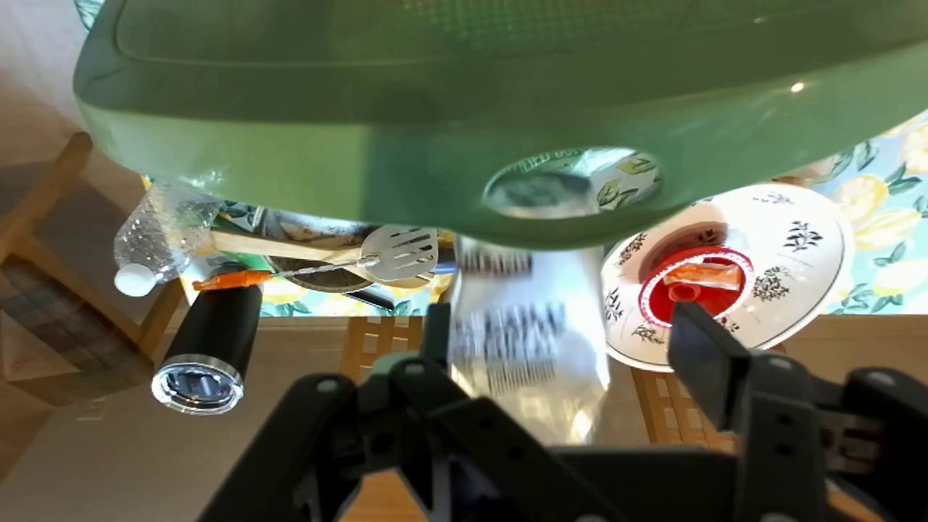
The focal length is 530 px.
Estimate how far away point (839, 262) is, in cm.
66.7
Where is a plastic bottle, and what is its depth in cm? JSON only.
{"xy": [170, 225], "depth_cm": 50.4}
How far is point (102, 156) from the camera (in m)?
1.387
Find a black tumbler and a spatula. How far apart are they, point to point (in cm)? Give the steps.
Black tumbler: pixel (218, 334), depth ≈ 60.6 cm
Spatula: pixel (399, 253), depth ≈ 60.5 cm
Gap across the image ≈ 22.6 cm
Depth gap = 60.6 − 60.5 = 0.1 cm
Total distance = √(gap across the image² + depth gap²) = √(22.6² + 0.1²) = 22.6 cm
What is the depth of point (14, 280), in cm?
106.7
